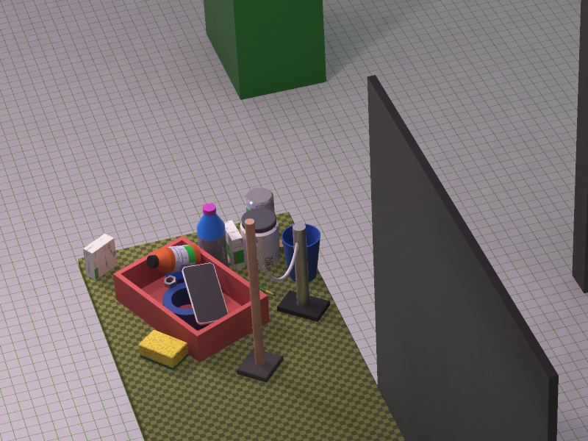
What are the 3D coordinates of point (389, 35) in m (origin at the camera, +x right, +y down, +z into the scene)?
(0.299, -0.581, 7.376)

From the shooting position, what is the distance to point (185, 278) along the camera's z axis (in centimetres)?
520.5

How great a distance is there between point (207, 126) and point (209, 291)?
1.890 meters

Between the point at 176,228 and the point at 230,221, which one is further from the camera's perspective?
the point at 176,228

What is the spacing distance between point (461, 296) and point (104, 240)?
34.01 inches

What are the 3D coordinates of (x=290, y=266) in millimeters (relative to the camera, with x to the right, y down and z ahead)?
(-7, 100, 5111)

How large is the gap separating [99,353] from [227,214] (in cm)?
67.2

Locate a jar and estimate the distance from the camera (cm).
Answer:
(263,235), 529.8 cm

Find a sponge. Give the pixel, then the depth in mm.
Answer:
(163,350), 5095 mm

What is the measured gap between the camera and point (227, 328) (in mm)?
5124

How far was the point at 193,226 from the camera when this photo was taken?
6639 millimetres

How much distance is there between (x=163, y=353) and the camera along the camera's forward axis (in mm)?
5087

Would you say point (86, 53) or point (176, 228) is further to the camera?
point (86, 53)

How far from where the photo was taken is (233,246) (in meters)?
5.322

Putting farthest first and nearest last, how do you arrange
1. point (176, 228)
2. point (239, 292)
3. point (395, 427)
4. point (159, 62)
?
point (159, 62), point (176, 228), point (239, 292), point (395, 427)

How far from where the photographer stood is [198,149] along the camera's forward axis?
6936mm

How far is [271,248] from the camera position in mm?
5329

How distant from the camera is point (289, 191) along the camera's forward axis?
675.0 centimetres

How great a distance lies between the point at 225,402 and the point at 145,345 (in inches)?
9.35
